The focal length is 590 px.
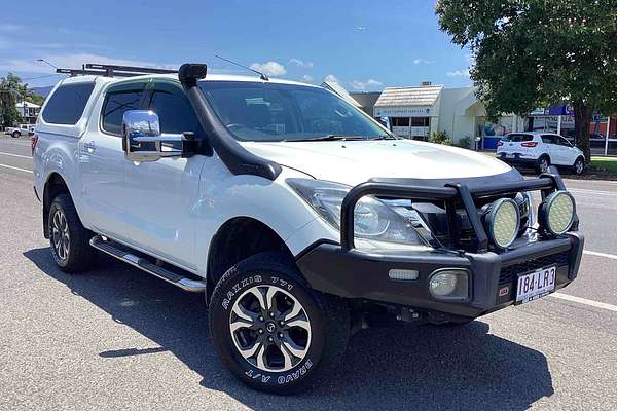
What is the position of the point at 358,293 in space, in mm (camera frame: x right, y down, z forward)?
(253, 445, 3008)

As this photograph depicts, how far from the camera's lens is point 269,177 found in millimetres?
3375

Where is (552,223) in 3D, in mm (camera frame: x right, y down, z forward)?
(1442, 106, 3508)

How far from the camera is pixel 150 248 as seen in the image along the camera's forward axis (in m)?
4.51

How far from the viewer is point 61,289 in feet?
17.7

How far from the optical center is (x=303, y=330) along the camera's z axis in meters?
3.32

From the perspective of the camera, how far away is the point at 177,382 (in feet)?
11.6

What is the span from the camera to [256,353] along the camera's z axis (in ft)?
11.4

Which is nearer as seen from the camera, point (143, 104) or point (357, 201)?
point (357, 201)

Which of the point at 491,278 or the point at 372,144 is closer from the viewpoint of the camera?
the point at 491,278

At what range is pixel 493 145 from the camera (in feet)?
140

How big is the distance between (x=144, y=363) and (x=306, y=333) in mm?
1192

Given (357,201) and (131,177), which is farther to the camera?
(131,177)

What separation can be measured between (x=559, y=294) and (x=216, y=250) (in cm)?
338

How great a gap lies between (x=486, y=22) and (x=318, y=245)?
2231cm

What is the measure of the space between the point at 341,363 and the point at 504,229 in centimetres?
140

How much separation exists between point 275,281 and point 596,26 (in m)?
21.1

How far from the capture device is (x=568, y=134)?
39.9 meters

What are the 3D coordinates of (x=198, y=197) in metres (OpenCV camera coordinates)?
(-0.71, -0.05, 3.87)

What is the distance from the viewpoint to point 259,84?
4.71 meters

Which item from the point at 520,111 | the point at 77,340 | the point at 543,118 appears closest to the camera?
the point at 77,340

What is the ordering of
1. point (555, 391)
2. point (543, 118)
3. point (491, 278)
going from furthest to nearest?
point (543, 118) > point (555, 391) > point (491, 278)

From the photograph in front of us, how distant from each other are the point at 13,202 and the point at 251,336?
28.5 feet
